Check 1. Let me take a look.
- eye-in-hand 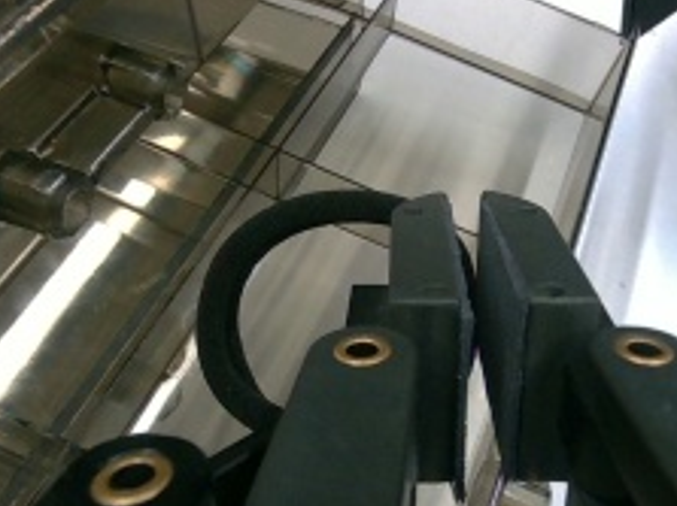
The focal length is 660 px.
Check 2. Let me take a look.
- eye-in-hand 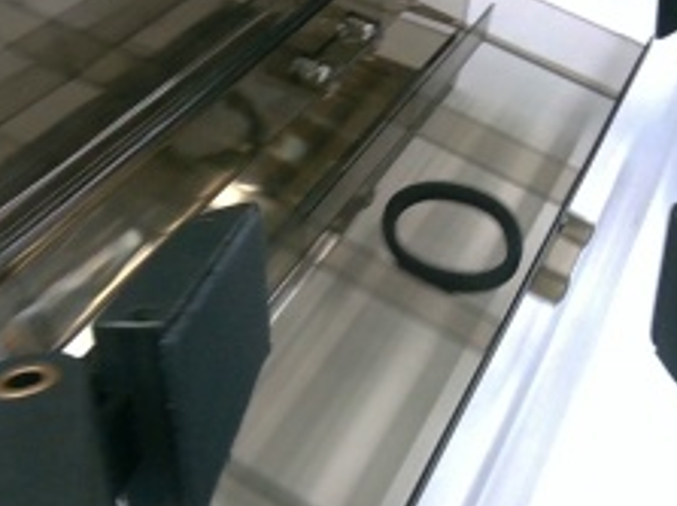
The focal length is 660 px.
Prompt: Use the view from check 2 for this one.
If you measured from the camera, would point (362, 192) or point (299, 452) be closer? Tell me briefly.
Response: That would be point (299, 452).

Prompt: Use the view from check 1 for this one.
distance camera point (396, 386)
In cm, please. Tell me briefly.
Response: It's 6.9 cm away.

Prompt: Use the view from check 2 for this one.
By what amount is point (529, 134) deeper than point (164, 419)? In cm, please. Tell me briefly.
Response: The gap is 22.5 cm.

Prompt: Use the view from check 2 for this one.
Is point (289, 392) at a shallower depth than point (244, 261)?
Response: No.

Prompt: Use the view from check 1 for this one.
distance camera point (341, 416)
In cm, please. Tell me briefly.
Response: Depth: 6.4 cm.

